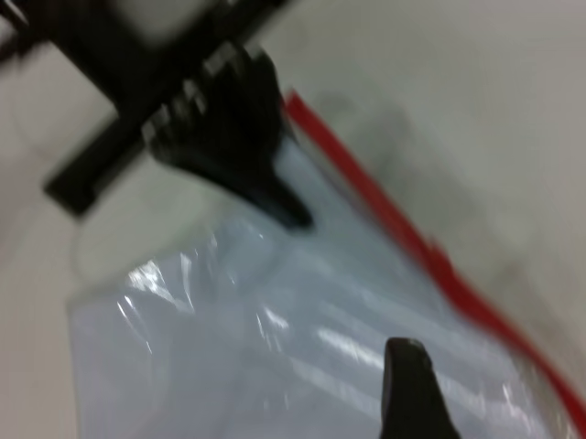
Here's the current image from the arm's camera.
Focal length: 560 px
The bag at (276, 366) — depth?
0.288 m
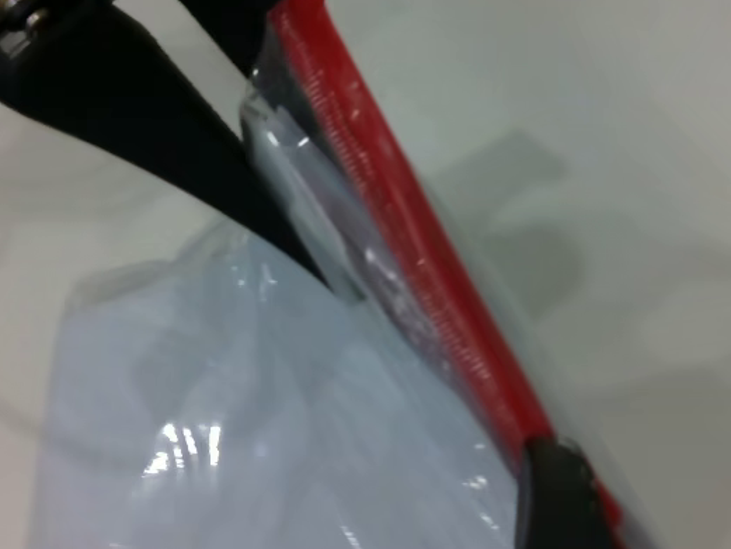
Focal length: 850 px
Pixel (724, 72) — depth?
0.293 m
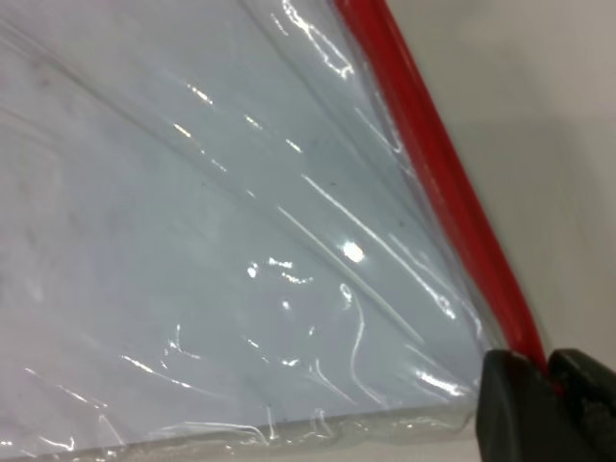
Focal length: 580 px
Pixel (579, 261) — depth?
0.151 m
